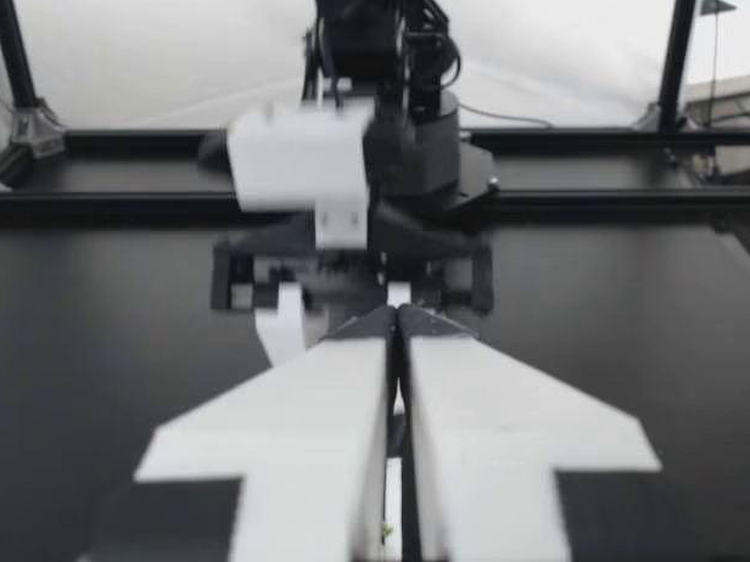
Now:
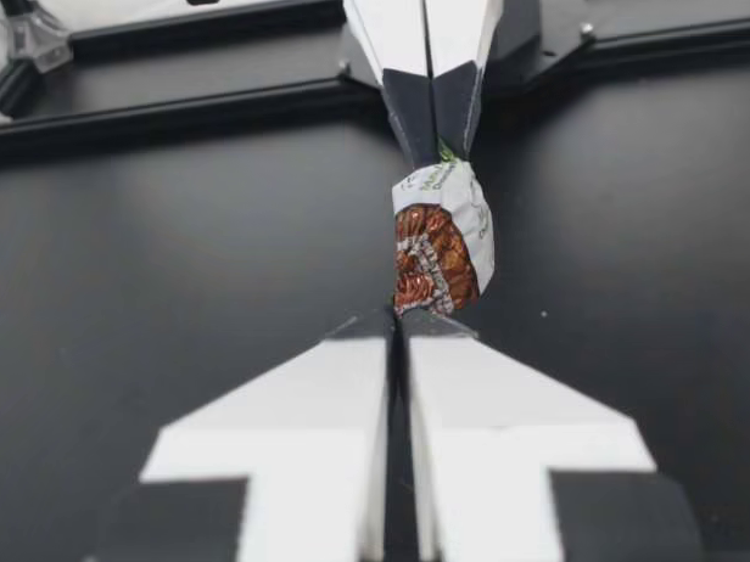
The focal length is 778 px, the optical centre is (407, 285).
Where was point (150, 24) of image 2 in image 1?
[138, 133]
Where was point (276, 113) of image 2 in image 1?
[242, 213]
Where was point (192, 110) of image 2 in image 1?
[172, 201]
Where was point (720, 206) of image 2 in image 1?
[578, 313]
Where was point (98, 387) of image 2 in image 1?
[78, 395]
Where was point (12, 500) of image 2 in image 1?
[1, 469]
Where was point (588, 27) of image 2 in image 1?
[494, 179]
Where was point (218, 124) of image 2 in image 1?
[192, 215]
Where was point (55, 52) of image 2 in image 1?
[50, 143]
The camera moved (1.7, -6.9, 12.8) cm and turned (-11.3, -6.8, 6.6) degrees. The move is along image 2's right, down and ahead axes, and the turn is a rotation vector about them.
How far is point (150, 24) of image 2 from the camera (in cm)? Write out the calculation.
In image 1: (138, 133)
Lens distortion: small
With the camera's turn undone = (138, 133) rotated by (11.3, 6.8, -6.6) degrees = (201, 2)
Disparity in x = 201 − 150 = 51 px
Pixels from centre = 201 − 407 = -206 px
Depth = (focal length × move right − pixels from centre × move ahead) / disparity = (778 × 1.7 − (-206) × 12.8) / 51 = (1322.6 − (-2636.8)) / 51 = 3959.4 / 51 = 77.6 cm
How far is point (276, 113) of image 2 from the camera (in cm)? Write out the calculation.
In image 1: (242, 213)
Lens distortion: small
With the camera's turn undone = (242, 213) rotated by (11.3, 6.8, -6.6) degrees = (316, 71)
Disparity in y = 71 − 113 = -42 px
Pixels from centre = 71 − 285 = -214 px
Depth = (focal length × move down − pixels from centre × move ahead) / disparity = (778 × (-6.9) − (-214) × 12.8) / (-42) = (-5368.2 − (-2739.2)) / (-42) = -2629 / (-42) = 62.6 cm
